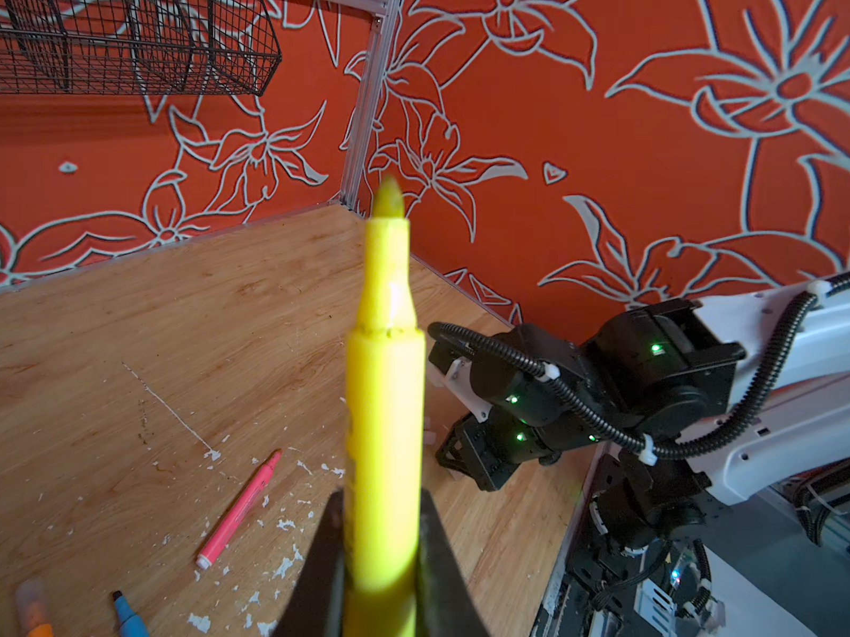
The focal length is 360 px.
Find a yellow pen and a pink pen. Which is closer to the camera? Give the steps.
Yellow pen: at (386, 343), depth ≈ 6.2 cm
Pink pen: at (220, 538), depth ≈ 33.7 cm
Comparison: 6.2 < 33.7
Closer to the camera: yellow pen
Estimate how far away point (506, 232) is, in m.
0.739
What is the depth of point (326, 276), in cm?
68.2
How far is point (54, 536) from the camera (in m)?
0.319
